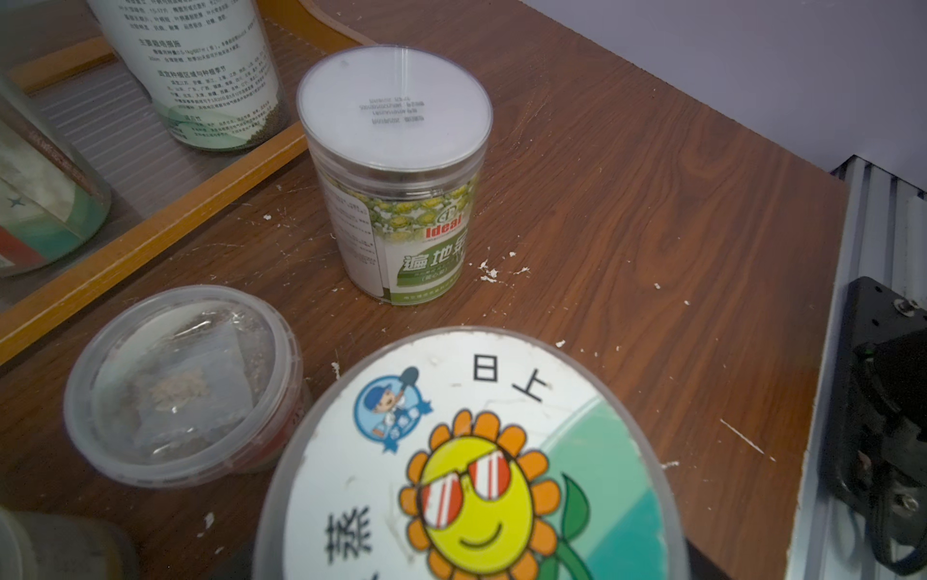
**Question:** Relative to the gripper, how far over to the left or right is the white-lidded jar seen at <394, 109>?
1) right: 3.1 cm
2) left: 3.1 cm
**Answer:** 2)

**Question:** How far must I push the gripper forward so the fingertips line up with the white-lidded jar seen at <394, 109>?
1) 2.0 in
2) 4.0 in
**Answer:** 2)

